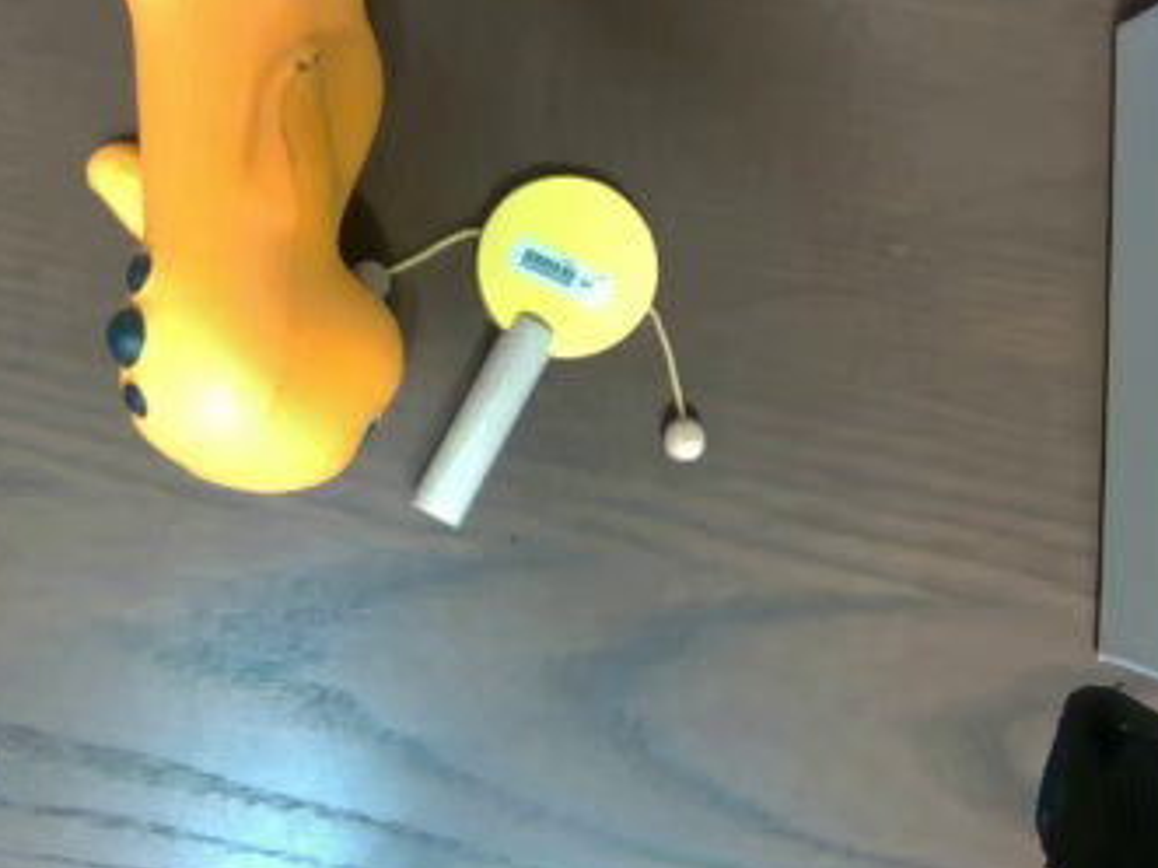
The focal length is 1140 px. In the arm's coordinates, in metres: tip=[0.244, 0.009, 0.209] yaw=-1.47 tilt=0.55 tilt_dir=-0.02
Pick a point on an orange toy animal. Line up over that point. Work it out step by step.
Orange toy animal: pixel (253, 337)
Where the gripper would land: (425, 538)
Gap right in the image: about -0.039 m
Gap up in the image: about 0.048 m
Image right, in the arm's axes = (cos(yaw), sin(yaw)) = (cos(-1.47), sin(-1.47)) = (0.101, -0.995)
Image up, in the arm's axes = (-sin(yaw), cos(yaw)) = (0.995, 0.101)
Move = gap right * image right + gap up * image up = -0.039 * (0.101, -0.995) + 0.048 * (0.995, 0.101) = (0.044, 0.044) m
New position = tip + move = (0.244, 0.009) + (0.044, 0.044) = (0.288, 0.053) m
Length of the move = sqrt(0.044^2 + 0.044^2) = 0.062 m
Lined up before the move (within 0.02 m)? 0.062 >= 0.02, so no
